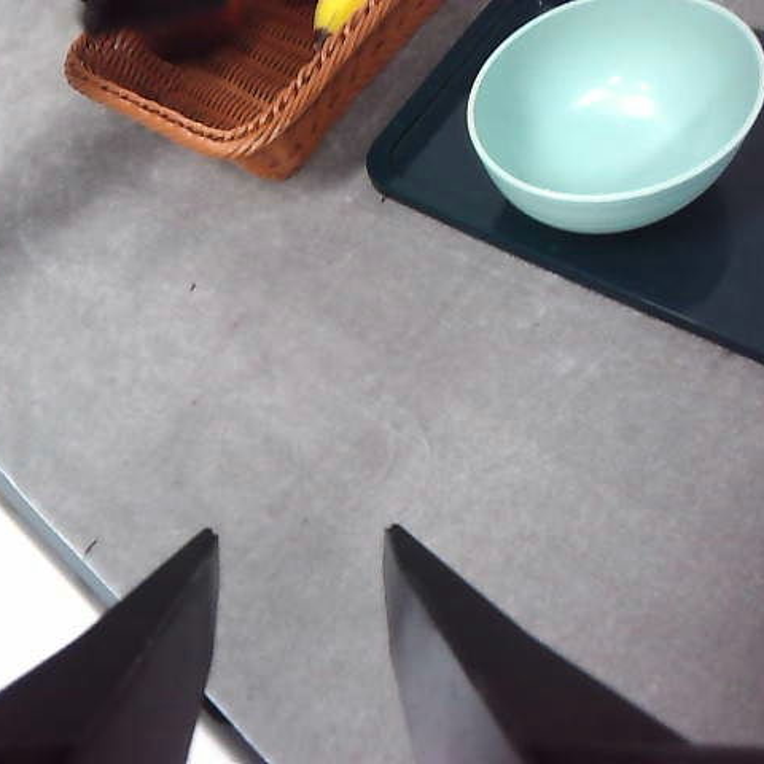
[INFO] TCP to the teal bowl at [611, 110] along tool axis: 291mm
[INFO] the dark tray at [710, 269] forward offset from the jaw tips along the approach axis: 214mm
[INFO] end effector lateral offset to the dark tray: 184mm right
[INFO] the teal bowl left or right of hand: Right
